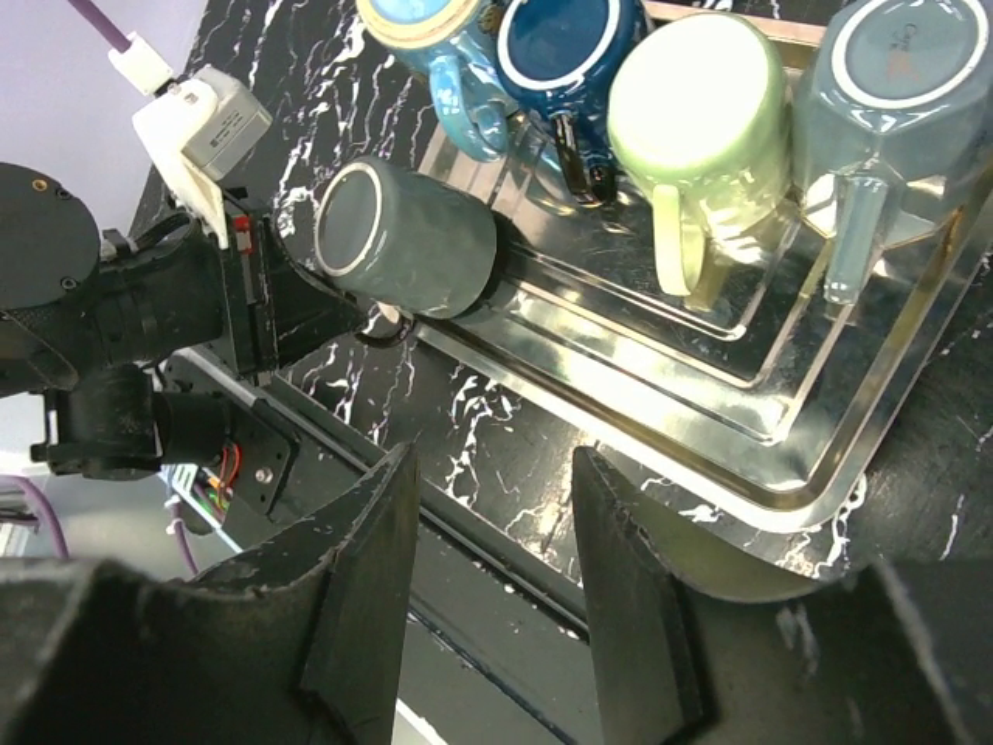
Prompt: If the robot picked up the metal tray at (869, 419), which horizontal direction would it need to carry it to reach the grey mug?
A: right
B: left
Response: B

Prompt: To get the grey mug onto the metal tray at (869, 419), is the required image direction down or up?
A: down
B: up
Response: A

